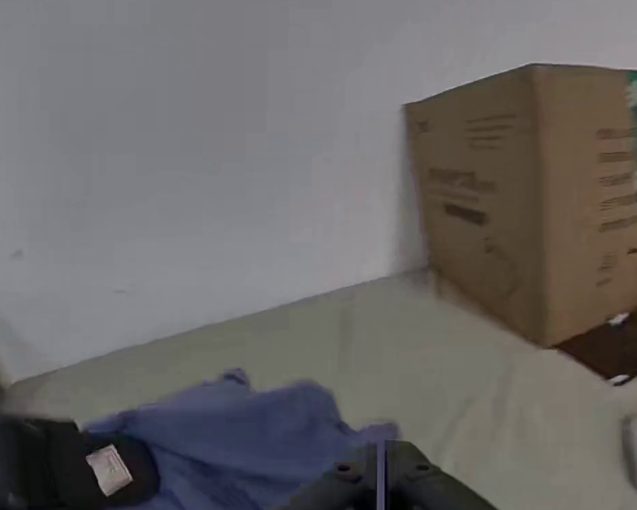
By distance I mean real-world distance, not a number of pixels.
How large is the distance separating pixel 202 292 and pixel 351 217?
19.14 inches

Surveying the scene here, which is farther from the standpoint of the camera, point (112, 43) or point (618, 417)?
point (112, 43)

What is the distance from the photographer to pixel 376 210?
1124 millimetres

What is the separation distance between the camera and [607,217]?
21.69 inches

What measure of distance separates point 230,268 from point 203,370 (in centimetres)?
33.6

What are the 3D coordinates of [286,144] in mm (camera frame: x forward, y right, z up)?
(1048, -93, 302)

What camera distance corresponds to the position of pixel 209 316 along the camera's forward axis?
112.9cm

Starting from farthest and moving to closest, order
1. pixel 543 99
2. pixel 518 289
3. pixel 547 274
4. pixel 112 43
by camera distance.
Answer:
pixel 112 43, pixel 518 289, pixel 547 274, pixel 543 99

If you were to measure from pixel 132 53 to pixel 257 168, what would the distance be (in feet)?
1.65

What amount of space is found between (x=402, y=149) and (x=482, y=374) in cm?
71.4

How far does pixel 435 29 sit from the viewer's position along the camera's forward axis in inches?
39.19

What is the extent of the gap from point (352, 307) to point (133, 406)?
0.59 m

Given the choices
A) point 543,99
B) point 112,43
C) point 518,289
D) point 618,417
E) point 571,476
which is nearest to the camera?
point 571,476

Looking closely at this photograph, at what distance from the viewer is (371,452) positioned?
0.311 feet

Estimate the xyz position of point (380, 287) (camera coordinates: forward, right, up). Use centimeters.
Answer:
(108.6, 17.5, -9.0)

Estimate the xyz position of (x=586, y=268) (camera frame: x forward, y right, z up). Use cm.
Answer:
(57.3, 46.9, -1.7)

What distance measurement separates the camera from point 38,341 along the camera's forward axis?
1065mm

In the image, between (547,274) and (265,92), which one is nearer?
(547,274)

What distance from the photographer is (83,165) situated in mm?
982

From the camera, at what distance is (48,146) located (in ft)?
3.12

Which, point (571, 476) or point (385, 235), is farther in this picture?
point (385, 235)

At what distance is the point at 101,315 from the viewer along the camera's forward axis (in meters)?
1.08

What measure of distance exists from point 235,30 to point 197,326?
0.85 m
